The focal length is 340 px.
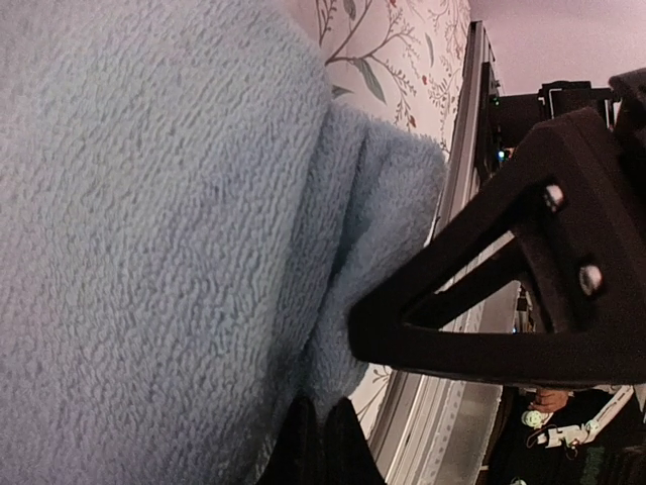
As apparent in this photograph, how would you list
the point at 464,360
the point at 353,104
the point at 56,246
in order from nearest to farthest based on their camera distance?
the point at 56,246 < the point at 464,360 < the point at 353,104

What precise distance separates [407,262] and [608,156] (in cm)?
5.9

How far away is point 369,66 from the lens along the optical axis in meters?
0.14

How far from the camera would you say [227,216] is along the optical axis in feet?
0.24

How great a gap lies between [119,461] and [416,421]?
0.647ft

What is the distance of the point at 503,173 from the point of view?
0.08 meters

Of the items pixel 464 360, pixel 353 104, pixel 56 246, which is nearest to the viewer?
pixel 56 246

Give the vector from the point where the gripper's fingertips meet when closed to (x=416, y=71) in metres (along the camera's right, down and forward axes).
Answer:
(0.059, -0.154, 0.096)

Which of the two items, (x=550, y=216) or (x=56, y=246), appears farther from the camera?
(x=550, y=216)

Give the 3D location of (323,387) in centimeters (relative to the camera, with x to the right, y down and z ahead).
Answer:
(0.1, 4.0, 8.6)

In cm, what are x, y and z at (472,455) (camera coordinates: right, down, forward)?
(23.0, 32.6, 41.2)

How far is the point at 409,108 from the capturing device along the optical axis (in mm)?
178

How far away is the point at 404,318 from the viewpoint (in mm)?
88

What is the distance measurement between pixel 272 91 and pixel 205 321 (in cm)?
5.8

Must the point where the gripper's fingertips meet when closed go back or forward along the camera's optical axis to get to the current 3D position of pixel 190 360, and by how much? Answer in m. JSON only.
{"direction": "back", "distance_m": 0.026}

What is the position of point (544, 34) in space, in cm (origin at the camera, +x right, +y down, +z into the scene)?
(35.6, -32.1, 39.9)

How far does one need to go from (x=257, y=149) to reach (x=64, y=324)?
2.24 inches

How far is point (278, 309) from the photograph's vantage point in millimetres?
88

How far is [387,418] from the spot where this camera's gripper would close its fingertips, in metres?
0.12

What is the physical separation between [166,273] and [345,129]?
60mm

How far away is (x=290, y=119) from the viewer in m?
0.08

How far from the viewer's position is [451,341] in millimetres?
74

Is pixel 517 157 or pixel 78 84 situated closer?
pixel 78 84

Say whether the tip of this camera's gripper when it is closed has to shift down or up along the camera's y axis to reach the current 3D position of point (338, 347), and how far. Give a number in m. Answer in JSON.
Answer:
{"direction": "up", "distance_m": 0.022}

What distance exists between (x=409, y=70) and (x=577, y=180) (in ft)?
0.48

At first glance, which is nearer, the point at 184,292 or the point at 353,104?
the point at 184,292

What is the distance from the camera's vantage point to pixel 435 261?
3.29 inches
